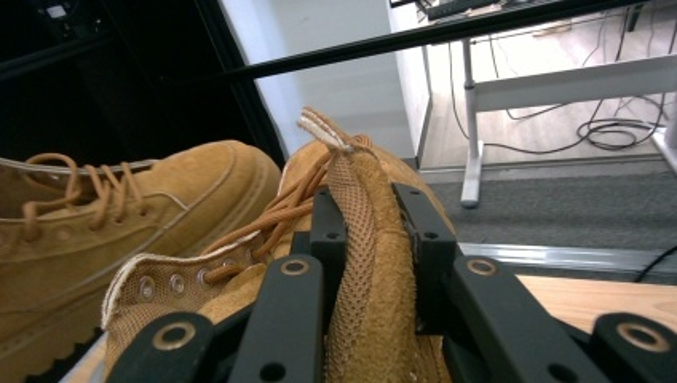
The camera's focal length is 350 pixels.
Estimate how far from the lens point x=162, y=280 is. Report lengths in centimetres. 14
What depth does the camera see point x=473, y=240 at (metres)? 1.33
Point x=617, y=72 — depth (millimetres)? 1317
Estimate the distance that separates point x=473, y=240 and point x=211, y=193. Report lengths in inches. 49
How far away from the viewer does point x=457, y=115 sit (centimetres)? 209
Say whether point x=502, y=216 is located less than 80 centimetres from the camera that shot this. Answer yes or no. No
